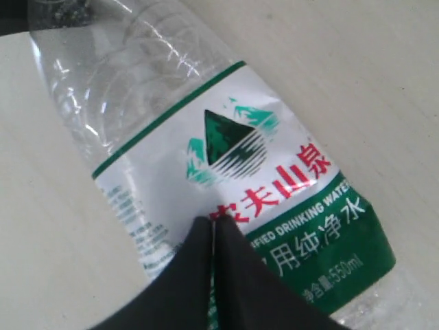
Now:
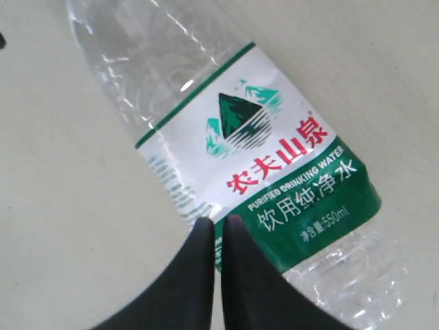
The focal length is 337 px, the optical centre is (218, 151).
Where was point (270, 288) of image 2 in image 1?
on the gripper
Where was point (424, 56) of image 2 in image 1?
out of view
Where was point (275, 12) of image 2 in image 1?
[271, 20]
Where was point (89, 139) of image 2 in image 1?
[50, 166]
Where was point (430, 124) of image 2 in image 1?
out of view
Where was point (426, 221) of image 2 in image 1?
out of view
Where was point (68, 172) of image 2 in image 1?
[25, 204]
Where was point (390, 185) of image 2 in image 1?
[413, 234]
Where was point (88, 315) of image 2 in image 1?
out of view
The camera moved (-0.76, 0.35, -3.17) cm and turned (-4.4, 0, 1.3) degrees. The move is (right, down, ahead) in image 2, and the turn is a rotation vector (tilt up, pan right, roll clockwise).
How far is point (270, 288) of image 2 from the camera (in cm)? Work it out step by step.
Match in image 1: it moves with the camera, so can't triangulate
Depth by eye ≈ 7.5 cm
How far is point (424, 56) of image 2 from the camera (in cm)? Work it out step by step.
Match in image 1: out of view, so can't triangulate
Depth by eye ≈ 15.7 cm
